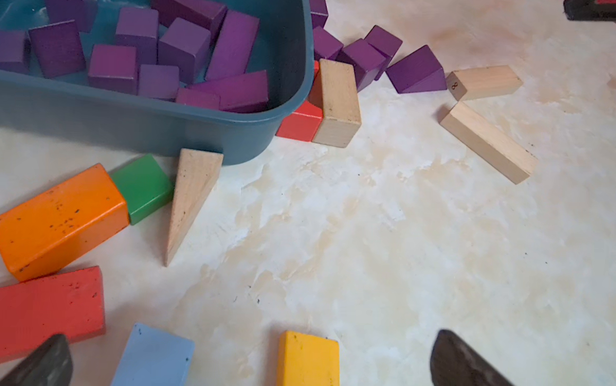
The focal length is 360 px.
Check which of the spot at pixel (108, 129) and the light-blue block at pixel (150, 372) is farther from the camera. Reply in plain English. It's the spot at pixel (108, 129).
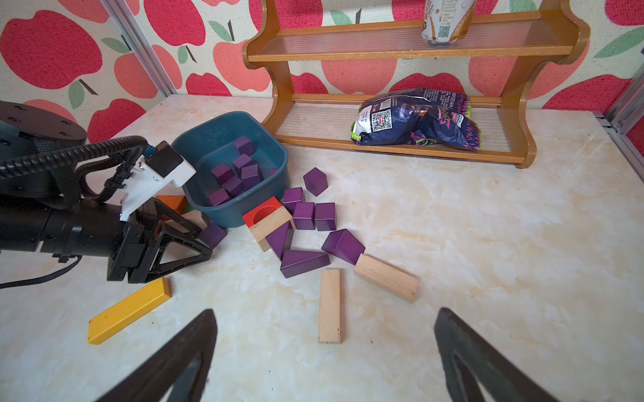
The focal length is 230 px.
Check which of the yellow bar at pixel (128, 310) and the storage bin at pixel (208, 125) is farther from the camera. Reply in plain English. It's the storage bin.
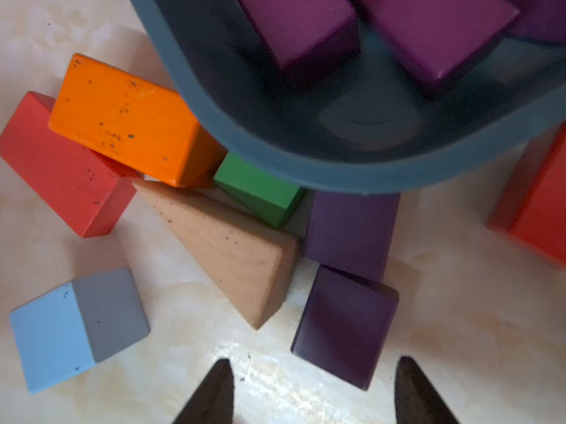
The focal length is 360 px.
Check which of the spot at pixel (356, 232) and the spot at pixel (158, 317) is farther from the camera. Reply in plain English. It's the spot at pixel (158, 317).
